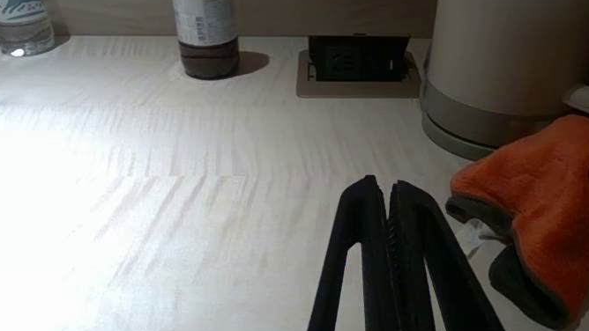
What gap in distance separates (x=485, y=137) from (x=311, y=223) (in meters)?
0.170

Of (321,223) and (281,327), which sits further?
(321,223)

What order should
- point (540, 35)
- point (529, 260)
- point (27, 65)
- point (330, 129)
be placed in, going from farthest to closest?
point (27, 65) > point (330, 129) > point (540, 35) > point (529, 260)

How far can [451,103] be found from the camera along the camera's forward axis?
487 mm

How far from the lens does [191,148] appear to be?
0.526 m

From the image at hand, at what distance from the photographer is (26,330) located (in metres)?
0.347

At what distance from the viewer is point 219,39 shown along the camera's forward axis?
24.66 inches

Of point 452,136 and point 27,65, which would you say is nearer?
point 452,136

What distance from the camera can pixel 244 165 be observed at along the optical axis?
50.1 cm

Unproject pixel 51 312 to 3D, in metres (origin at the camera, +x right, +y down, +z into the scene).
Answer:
(-0.151, 0.092, 0.360)

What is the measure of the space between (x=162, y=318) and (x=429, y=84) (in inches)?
12.35

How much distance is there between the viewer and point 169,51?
71.8 cm

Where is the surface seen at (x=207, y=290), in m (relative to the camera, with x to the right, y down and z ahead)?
(-0.056, 0.082, 0.371)

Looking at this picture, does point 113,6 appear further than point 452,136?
Yes

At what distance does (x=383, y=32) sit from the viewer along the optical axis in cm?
73.8

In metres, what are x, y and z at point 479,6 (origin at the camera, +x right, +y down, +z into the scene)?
(0.143, -0.122, 0.440)

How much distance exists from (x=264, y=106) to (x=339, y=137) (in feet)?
0.320

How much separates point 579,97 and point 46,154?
1.482 feet

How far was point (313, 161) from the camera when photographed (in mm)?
501

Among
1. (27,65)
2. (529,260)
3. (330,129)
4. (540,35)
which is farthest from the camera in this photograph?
(27,65)

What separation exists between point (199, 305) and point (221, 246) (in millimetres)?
58

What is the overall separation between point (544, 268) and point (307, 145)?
25.1 centimetres

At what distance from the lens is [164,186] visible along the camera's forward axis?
475 mm
